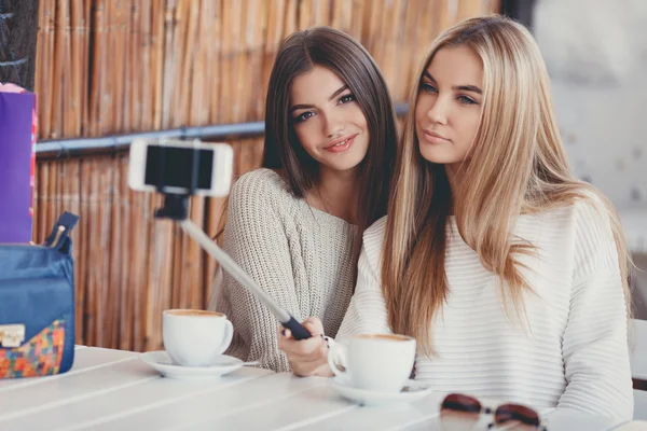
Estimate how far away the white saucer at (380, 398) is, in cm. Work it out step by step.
Endpoints: (331, 385), (432, 391)
Real size ~ 13.7 cm
Apparent size = sqrt((432 - 331)**2 + (391 - 385)**2) = 101 px
Focal length ~ 1290 px
Depth = focal length * real size / apparent size = 1290 * 13.7 / 101 = 175.0 cm
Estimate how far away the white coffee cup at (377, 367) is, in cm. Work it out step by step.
Endpoints: (328, 363), (414, 363)
Real size ~ 11.7 cm
Apparent size = 414 - 328 = 86 px
Depth = focal length * real size / apparent size = 1290 * 11.7 / 86 = 175.5 cm
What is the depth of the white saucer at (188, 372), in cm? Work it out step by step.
Endpoints: (141, 357), (247, 364)
Real size ~ 15.4 cm
Apparent size = sqrt((247 - 141)**2 + (364 - 357)**2) = 106 px
Depth = focal length * real size / apparent size = 1290 * 15.4 / 106 = 187.4 cm
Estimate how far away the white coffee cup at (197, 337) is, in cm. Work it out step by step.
Endpoints: (162, 337), (232, 337)
Real size ~ 10.2 cm
Apparent size = 232 - 162 = 70 px
Depth = focal length * real size / apparent size = 1290 * 10.2 / 70 = 188.0 cm
